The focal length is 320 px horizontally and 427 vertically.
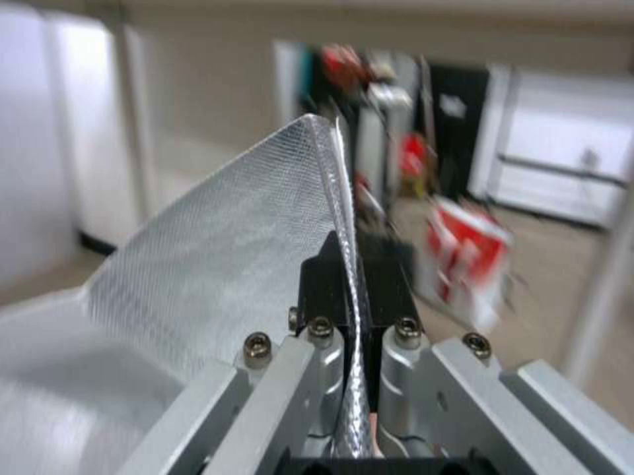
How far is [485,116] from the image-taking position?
2.452m

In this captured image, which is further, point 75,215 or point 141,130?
point 75,215

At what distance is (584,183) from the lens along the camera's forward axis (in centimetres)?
235.4

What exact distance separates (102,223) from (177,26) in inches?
32.30

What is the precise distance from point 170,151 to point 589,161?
2786mm

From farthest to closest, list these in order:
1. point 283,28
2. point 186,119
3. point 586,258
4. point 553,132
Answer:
1. point 553,132
2. point 586,258
3. point 186,119
4. point 283,28

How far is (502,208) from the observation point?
261.1 cm

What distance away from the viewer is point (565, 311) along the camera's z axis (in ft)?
4.586

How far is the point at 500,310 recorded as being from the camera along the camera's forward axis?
1.347 meters

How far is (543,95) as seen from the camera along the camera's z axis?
2342 millimetres

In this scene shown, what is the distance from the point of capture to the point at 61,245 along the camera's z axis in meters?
1.308

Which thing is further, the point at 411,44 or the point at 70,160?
the point at 70,160

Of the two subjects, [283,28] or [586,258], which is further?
[586,258]

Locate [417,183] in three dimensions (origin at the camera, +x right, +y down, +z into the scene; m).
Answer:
(0.784, -0.339, 2.528)

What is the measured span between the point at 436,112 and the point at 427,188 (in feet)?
1.502

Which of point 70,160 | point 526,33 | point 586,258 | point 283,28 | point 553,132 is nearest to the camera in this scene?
point 526,33

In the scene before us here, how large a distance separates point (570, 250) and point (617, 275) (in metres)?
1.822

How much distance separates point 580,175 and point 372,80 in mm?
2182

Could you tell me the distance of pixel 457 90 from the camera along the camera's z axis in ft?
8.041

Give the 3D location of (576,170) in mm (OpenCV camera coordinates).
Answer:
(1894, -391, 2330)

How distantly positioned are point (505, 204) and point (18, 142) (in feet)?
9.732

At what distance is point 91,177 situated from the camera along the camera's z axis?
1265mm

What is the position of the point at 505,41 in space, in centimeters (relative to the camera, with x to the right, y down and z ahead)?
(30.4, -24.3, 51.5)
